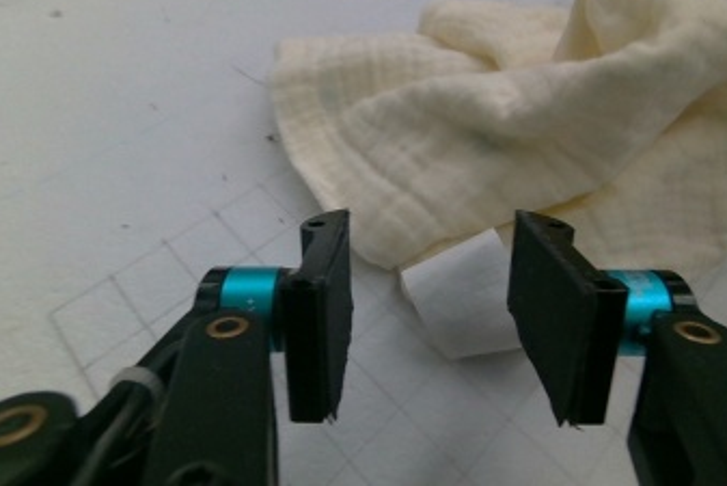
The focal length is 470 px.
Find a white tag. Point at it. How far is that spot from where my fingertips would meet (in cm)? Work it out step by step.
Where the fingertips would meet: at (426, 257), depth ≈ 11.4 cm
White tag: at (462, 301), depth ≈ 12.6 cm
Ahead = object depth - fingertip depth = 12.6 - 11.4 = 1.2 cm
Right of the fingertips ≈ 1.1 cm
Down from the fingertips ≈ 1.2 cm
Total distance = sqrt(ahead^2 + right^2 + down^2) = sqrt(1.2^2 + 1.1^2 + 1.2^2) = 2.0 cm
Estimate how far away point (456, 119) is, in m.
0.13
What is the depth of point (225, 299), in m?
0.08
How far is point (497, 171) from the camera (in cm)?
13.3
